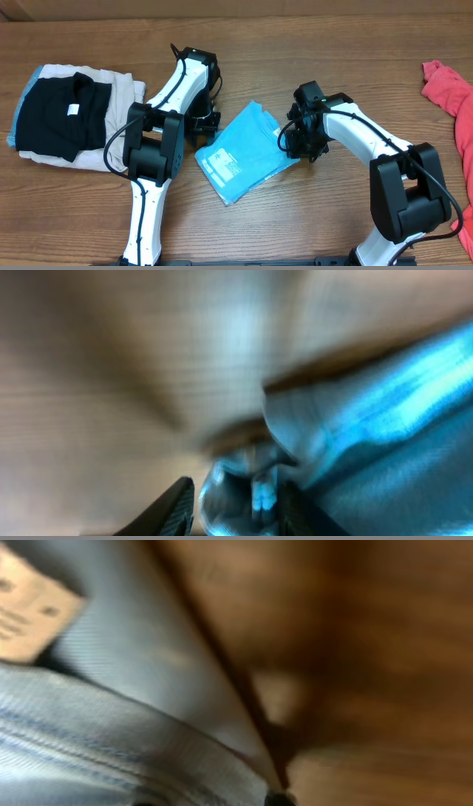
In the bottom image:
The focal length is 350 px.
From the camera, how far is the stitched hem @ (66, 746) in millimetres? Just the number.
95
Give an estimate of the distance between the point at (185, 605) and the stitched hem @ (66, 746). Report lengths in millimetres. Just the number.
53
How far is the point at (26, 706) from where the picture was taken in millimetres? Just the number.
90
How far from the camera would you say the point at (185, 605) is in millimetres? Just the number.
89
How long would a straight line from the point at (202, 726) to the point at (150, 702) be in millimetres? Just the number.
16
